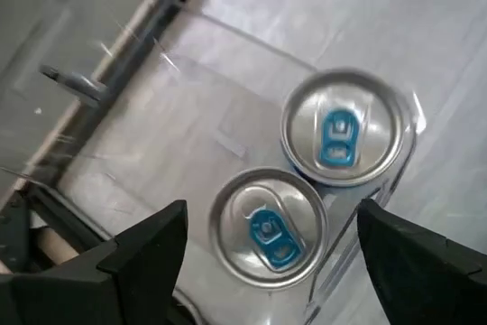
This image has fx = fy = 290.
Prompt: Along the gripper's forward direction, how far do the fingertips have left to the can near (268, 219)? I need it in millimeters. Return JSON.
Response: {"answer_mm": 20}

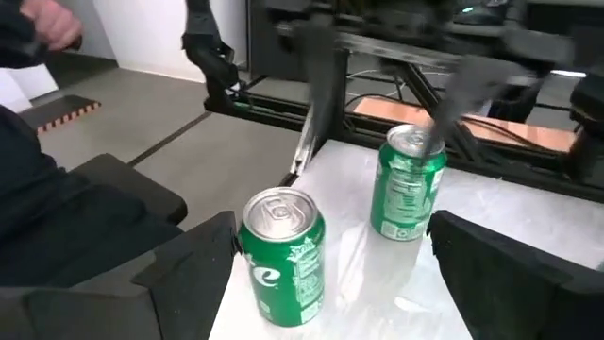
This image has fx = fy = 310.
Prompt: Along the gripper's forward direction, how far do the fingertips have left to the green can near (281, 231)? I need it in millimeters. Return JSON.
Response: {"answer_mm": 92}

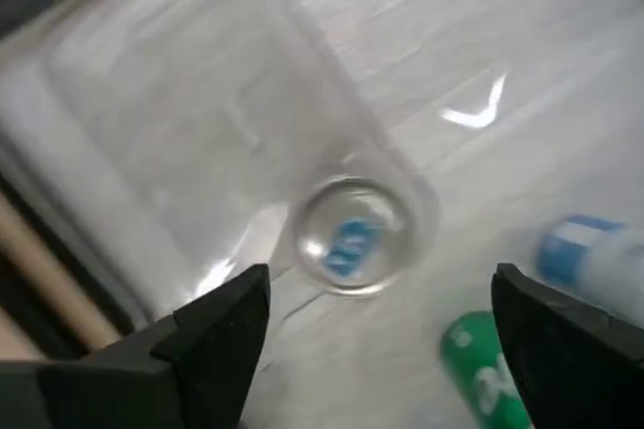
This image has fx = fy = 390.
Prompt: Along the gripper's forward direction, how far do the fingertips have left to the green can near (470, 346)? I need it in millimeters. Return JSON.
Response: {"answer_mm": 136}

